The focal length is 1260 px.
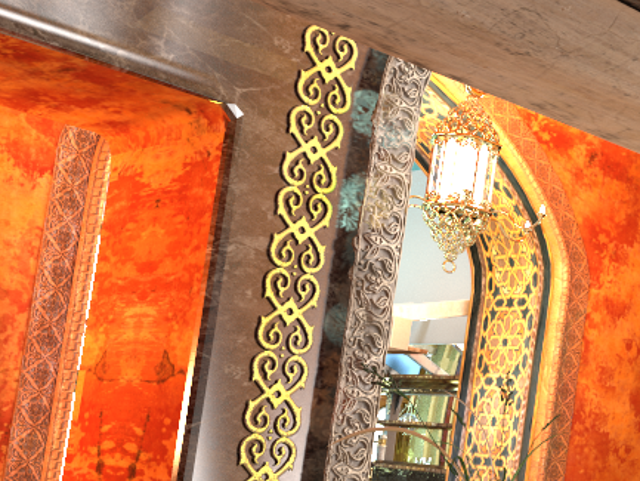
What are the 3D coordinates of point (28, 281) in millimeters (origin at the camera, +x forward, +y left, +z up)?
(8485, 1609, -282)

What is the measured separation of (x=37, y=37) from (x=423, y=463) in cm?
795

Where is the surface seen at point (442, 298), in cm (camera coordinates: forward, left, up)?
(1286, -113, -54)

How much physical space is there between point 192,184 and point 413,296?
770cm

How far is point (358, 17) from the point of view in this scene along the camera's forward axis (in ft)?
11.3

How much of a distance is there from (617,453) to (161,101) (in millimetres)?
6300

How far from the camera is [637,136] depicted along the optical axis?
13.0 feet

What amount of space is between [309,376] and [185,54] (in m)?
1.35

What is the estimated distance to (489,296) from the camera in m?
11.2

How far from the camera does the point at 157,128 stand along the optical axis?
240 inches

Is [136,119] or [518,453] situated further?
[518,453]

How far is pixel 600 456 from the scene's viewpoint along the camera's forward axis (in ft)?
34.9

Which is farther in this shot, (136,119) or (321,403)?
(136,119)

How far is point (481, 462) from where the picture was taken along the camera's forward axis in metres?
10.8

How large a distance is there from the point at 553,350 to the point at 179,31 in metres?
5.63

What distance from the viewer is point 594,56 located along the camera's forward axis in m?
3.43

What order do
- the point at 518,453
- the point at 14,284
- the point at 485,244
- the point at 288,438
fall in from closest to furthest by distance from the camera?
the point at 288,438, the point at 14,284, the point at 518,453, the point at 485,244

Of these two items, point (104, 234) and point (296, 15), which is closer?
point (296, 15)

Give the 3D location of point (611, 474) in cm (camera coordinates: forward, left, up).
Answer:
(1067, -238, -196)

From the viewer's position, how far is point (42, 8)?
5256 mm

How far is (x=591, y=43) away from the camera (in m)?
3.38

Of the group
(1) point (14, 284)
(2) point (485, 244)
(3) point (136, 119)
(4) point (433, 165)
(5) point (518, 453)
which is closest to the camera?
(3) point (136, 119)

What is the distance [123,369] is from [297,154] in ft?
3.89
